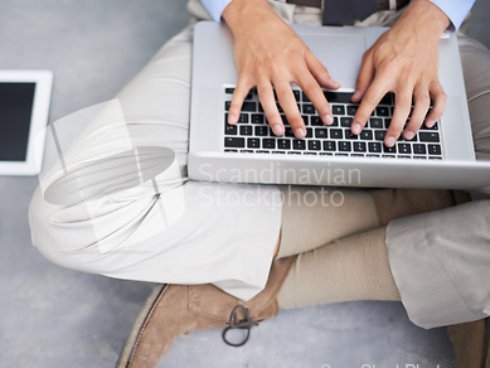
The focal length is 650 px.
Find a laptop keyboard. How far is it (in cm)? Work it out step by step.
Location: (328, 135)
Edges: (224, 122), (441, 140)
Apparent span = sqrt((441 - 224)**2 + (140 - 122)**2) = 218 px
Real span ~ 25.6 cm
Depth = focal length * real span / apparent span = 650 * 25.6 / 218 = 76.3 cm
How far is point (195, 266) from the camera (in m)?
0.825
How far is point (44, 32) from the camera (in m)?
1.136
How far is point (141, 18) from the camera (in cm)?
114.8
